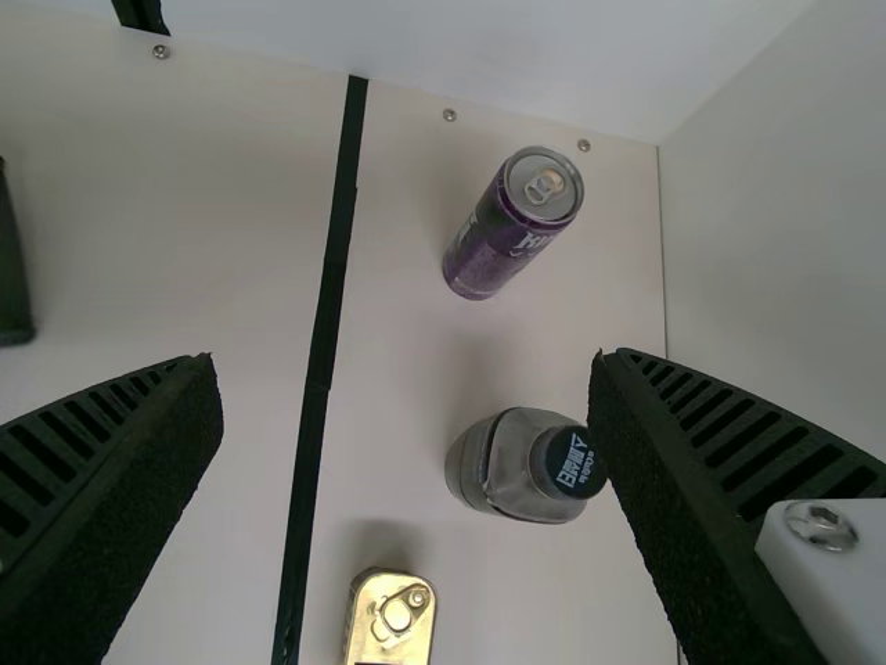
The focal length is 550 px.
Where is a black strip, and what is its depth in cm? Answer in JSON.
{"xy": [321, 360], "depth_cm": 42.9}
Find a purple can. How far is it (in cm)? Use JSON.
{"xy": [533, 197], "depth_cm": 33.7}
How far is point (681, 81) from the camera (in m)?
0.480
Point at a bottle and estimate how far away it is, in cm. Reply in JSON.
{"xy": [528, 464], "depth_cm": 29.7}
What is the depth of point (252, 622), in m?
0.372
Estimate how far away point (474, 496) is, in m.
0.354
